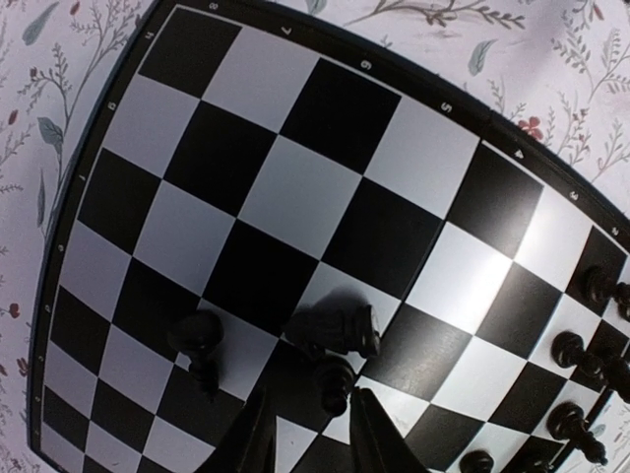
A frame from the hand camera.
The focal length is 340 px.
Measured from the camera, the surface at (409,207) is 4 in away.
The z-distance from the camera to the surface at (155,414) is 5 in.
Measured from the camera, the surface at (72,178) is 4 in away.
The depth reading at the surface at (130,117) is 4 in.
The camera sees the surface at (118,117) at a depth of 4 in.
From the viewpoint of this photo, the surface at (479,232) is 4 in away.
